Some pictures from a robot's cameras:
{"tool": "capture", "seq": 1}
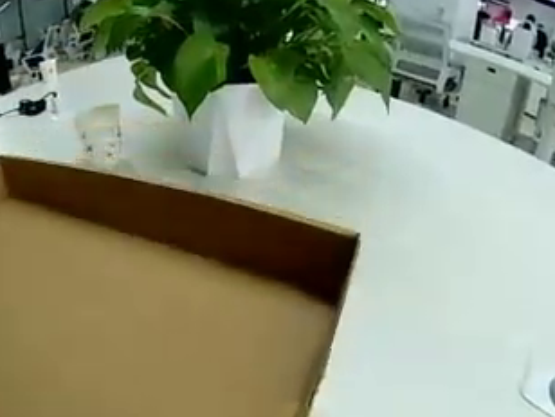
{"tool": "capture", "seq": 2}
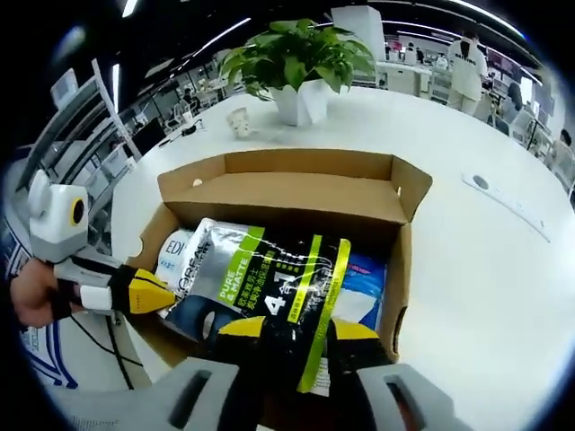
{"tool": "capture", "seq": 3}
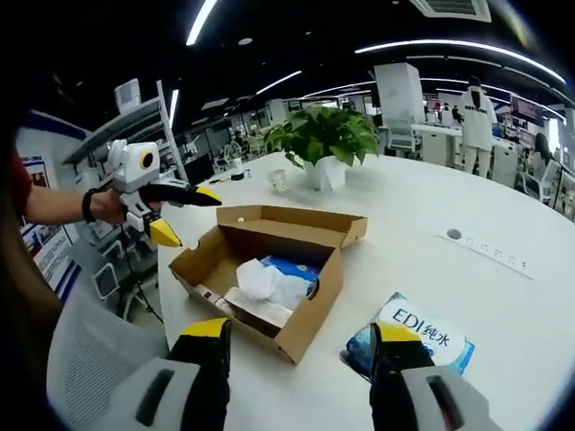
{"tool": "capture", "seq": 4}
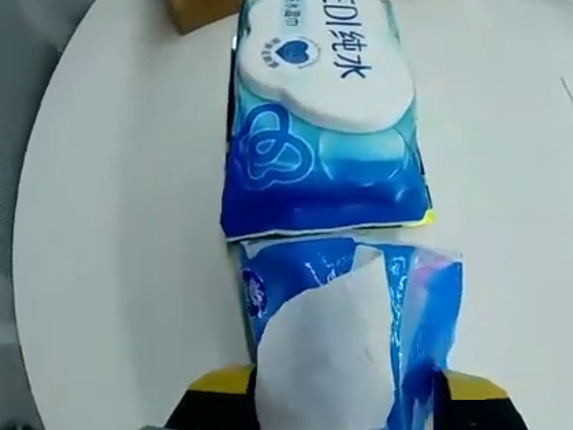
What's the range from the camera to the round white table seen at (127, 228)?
The round white table seen at (127, 228) has a depth from the camera of 0.167 meters.
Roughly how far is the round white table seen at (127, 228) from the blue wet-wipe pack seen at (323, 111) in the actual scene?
The 3D distance between the round white table seen at (127, 228) and the blue wet-wipe pack seen at (323, 111) comes to 0.140 meters.
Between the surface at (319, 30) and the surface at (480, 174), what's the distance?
The estimated distance from the surface at (480, 174) to the surface at (319, 30) is 0.139 meters.
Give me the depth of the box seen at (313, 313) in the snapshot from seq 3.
The box seen at (313, 313) in the snapshot from seq 3 lies at roughly 0.214 meters from the camera.
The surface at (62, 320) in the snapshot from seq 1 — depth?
The range from the camera to the surface at (62, 320) in the snapshot from seq 1 is 0.169 meters.
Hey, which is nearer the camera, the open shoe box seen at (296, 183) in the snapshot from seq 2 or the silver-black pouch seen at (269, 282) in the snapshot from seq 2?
Between the open shoe box seen at (296, 183) in the snapshot from seq 2 and the silver-black pouch seen at (269, 282) in the snapshot from seq 2, the one that comes first in depth is the silver-black pouch.
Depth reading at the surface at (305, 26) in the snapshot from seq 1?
The depth at the surface at (305, 26) in the snapshot from seq 1 is 0.380 meters.
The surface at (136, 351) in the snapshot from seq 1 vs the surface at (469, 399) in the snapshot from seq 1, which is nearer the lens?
Of the surface at (136, 351) in the snapshot from seq 1 and the surface at (469, 399) in the snapshot from seq 1, the one in front from the camera's view is the surface at (136, 351) in the snapshot from seq 1.
